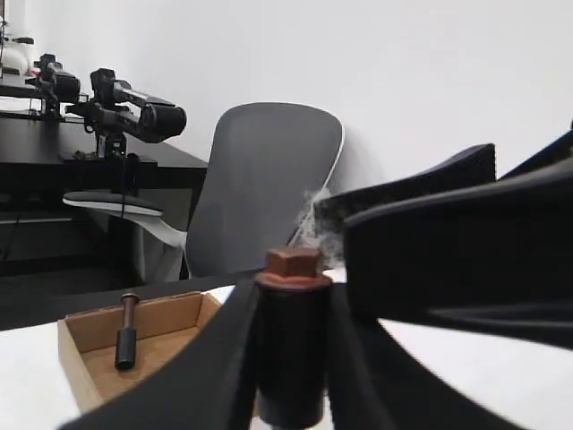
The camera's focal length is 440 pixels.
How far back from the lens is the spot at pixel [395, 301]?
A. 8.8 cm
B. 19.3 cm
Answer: A
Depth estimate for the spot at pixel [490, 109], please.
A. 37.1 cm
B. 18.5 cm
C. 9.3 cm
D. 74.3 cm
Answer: D
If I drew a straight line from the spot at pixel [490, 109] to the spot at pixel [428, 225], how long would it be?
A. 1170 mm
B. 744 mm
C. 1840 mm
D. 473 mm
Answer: B
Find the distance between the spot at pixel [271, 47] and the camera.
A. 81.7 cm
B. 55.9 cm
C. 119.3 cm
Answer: C
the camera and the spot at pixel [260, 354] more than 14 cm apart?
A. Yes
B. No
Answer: B
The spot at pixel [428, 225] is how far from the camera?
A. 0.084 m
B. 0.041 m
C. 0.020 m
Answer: A
